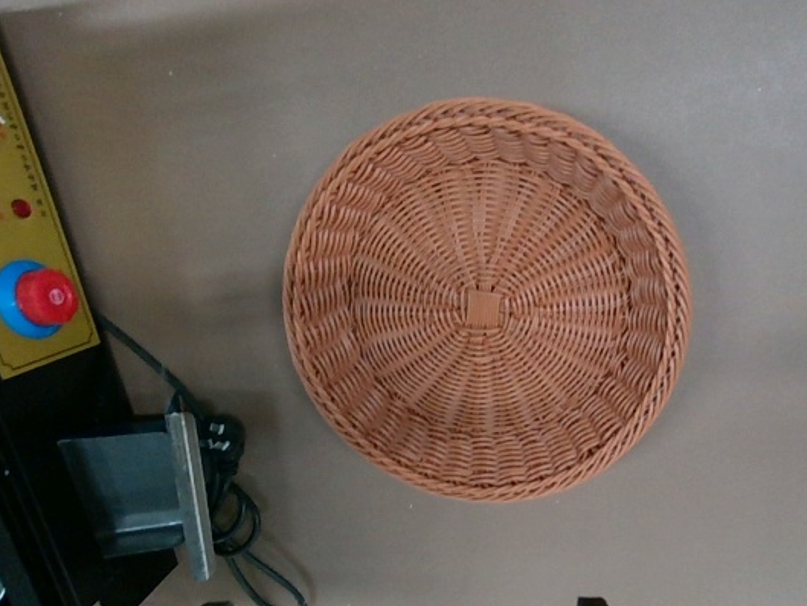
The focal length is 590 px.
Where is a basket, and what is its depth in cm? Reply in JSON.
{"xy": [488, 289], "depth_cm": 45.7}
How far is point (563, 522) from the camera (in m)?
0.532
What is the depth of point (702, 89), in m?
0.413
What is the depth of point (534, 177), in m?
0.429
